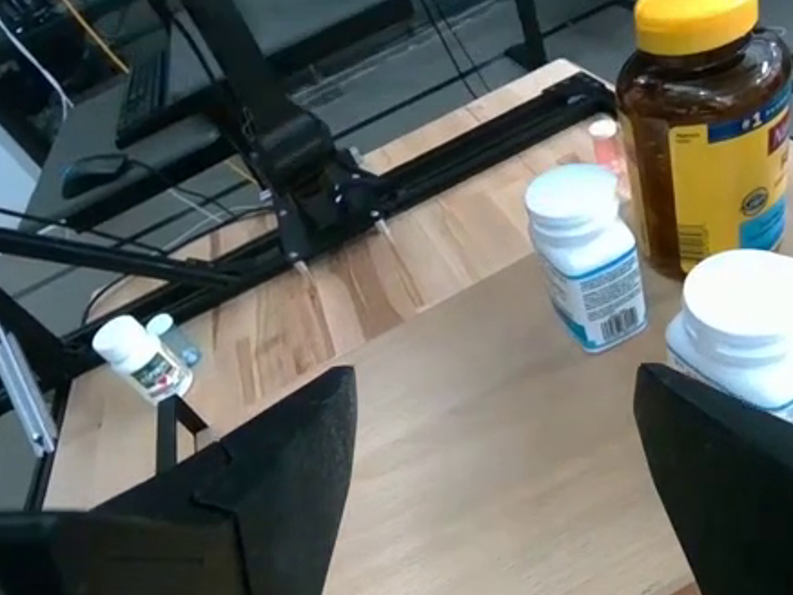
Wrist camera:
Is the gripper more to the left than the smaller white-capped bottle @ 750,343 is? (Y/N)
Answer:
Y
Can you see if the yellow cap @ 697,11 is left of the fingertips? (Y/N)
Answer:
N
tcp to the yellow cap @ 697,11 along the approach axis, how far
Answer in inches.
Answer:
5.9 in
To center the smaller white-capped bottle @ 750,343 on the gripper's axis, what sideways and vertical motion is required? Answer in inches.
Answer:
right by 3.2 in, down by 1.0 in
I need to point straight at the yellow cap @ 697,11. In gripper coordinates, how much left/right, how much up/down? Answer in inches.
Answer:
right by 3.3 in, up by 3.0 in
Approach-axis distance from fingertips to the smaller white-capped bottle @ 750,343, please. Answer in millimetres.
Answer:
68 mm
